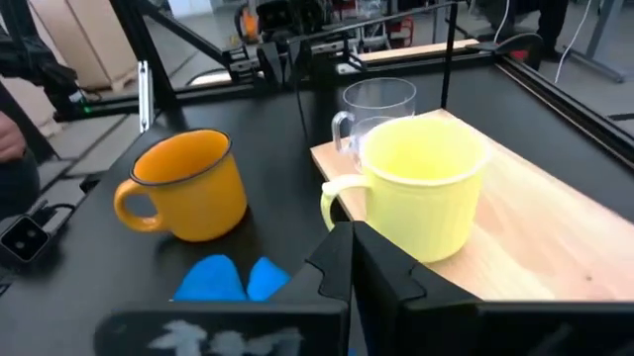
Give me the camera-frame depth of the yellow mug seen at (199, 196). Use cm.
Roughly 32.8 centimetres
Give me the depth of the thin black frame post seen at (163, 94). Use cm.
Roughly 69.4 centimetres
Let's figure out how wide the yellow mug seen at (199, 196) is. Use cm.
Roughly 13.1 centimetres
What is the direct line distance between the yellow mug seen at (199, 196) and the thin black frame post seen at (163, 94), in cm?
Roughly 46.9 centimetres
